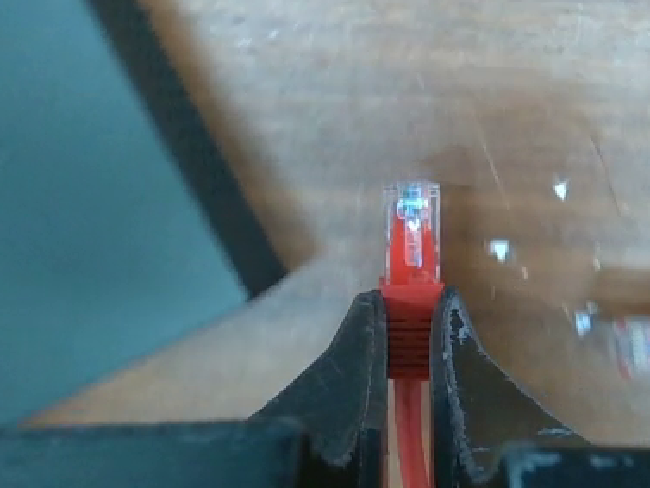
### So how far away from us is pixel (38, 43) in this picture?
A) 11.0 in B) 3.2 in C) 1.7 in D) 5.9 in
D

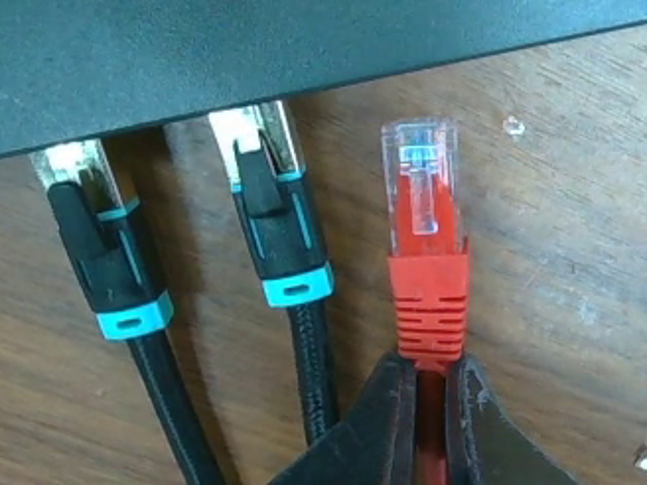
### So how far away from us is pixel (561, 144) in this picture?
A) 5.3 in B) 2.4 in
A

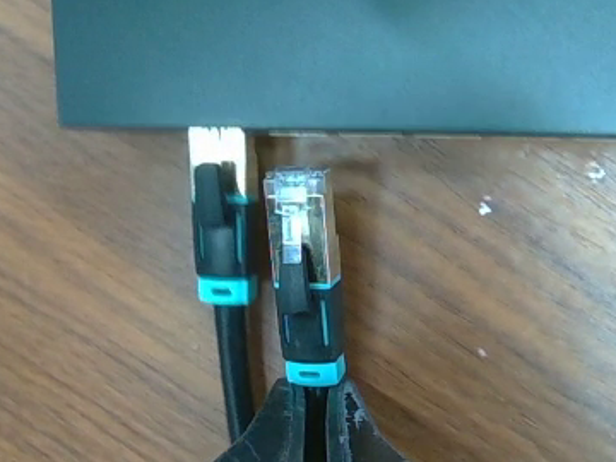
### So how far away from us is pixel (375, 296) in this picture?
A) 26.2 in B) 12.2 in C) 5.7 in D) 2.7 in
C

